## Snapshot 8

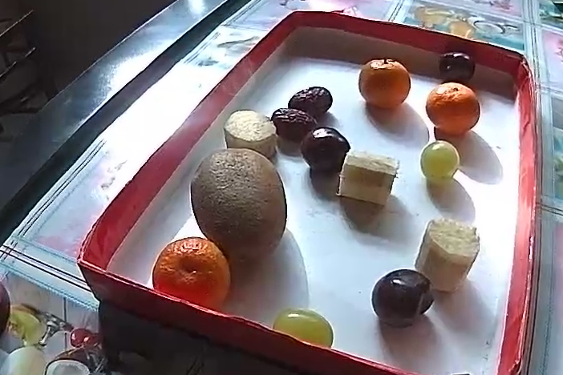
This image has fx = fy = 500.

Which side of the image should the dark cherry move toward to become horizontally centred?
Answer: left
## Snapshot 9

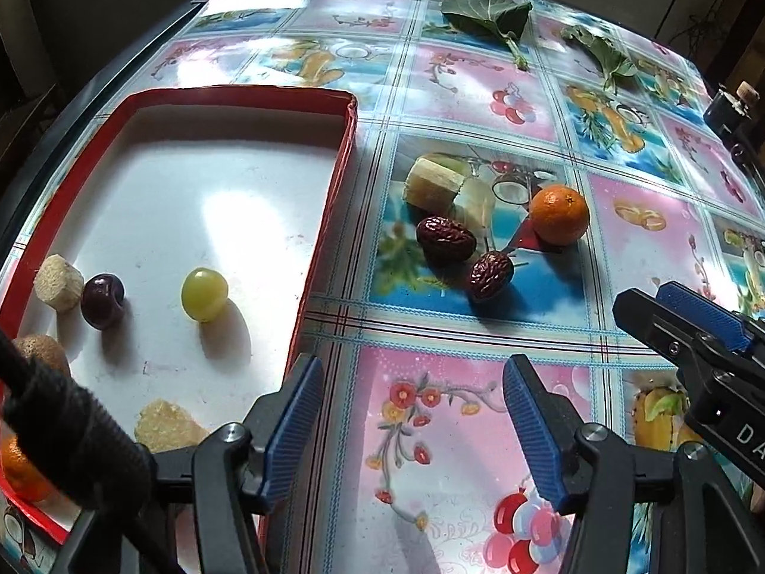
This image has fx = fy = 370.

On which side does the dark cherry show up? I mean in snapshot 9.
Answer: left
